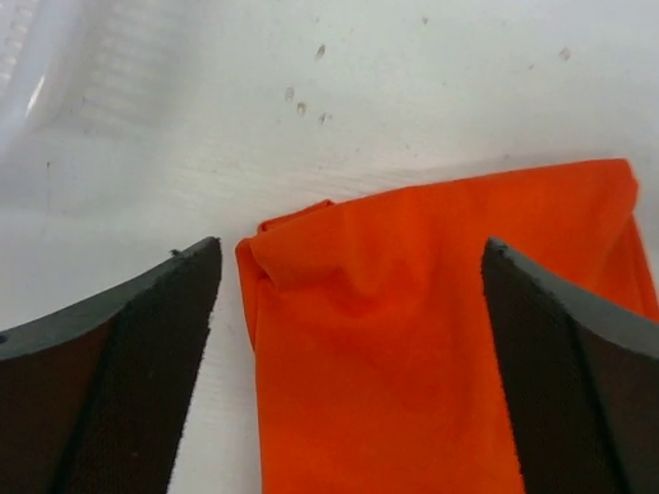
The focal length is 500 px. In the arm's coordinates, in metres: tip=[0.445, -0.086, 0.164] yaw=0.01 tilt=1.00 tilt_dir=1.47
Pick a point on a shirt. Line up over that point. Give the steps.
Shirt: pixel (429, 315)
Going straight down, the gripper lands at: (319, 270)
Offset right in the image ≈ 0.061 m
Offset up in the image ≈ -0.025 m
Image right, in the arm's axes = (cos(yaw), sin(yaw)) = (cos(0.01), sin(0.01)) = (1.000, 0.010)
Image up, in the arm's axes = (-sin(yaw), cos(yaw)) = (-0.010, 1.000)
Move = offset right × image right + offset up × image up = 0.061 × (1.000, 0.010) + (-0.025) × (-0.010, 1.000) = (0.061, -0.024) m
Goal = tip + move = (0.445, -0.086) + (0.061, -0.024) = (0.506, -0.110) m
Length of the move = √(0.061² + (-0.024)²) = 0.066 m
Already lined up (within 0.02 m)? 0.066 ≥ 0.02, so no
